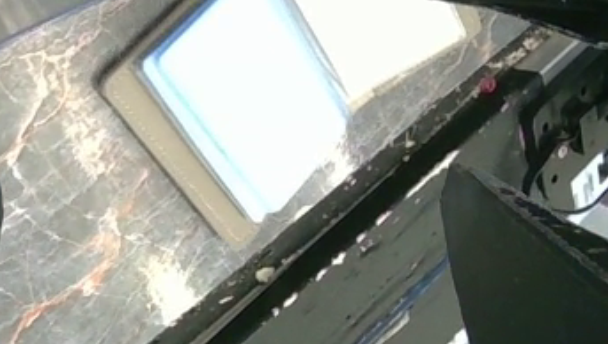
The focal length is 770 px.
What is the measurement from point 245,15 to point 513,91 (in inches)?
8.24

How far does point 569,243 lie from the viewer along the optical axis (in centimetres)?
10.9

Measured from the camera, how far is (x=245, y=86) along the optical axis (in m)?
0.32

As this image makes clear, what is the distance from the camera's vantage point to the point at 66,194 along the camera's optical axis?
285mm

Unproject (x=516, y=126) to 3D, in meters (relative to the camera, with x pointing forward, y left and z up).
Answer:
(0.466, -0.124, 0.028)

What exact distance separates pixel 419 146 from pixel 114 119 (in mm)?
187

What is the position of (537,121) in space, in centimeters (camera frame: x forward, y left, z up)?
(46.4, -13.6, 3.1)

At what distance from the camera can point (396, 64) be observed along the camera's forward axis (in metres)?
0.37

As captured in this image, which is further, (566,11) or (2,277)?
(566,11)

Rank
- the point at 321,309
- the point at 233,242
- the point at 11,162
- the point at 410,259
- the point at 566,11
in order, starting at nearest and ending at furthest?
the point at 11,162 < the point at 566,11 < the point at 233,242 < the point at 321,309 < the point at 410,259

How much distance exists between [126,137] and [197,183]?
42mm

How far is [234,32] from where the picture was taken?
0.30 metres

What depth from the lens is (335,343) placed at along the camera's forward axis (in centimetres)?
41.5

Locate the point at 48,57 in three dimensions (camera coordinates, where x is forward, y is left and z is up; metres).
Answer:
(0.262, 0.091, 0.040)

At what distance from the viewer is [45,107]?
268mm

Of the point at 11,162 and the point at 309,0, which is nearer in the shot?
the point at 11,162

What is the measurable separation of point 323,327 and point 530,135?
0.565 ft

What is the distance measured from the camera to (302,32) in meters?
0.33

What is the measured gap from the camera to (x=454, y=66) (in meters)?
0.41

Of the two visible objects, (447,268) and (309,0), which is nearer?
(309,0)

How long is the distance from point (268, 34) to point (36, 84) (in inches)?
3.91

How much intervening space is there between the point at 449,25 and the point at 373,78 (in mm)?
48

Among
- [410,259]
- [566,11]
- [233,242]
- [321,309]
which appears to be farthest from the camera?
[410,259]
